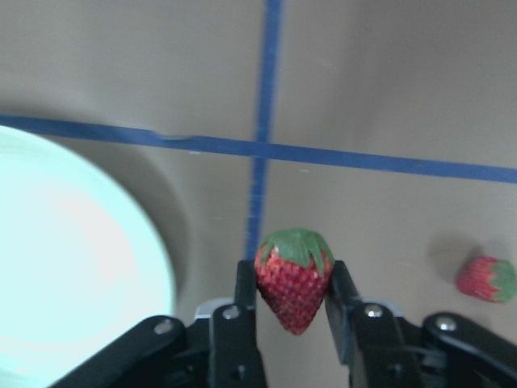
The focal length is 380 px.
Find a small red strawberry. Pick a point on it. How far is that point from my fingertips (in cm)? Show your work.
Where the fingertips would meet: pixel (292, 284), depth ≈ 15.9 cm
Small red strawberry: pixel (295, 259), depth ≈ 13.7 cm
Ahead = object depth - fingertip depth = 13.7 - 15.9 = -2.2 cm
Right of the fingertips ≈ -0.1 cm
Down from the fingertips ≈ -1.5 cm
Distance = √(ahead² + right² + down²) = √((-2.2)² + (-0.1)² + (-1.5)²) = 2.7 cm
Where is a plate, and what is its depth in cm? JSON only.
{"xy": [86, 271], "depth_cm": 25.4}
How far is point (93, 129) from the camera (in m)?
0.23
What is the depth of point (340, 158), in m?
0.23
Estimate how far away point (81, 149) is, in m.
0.23
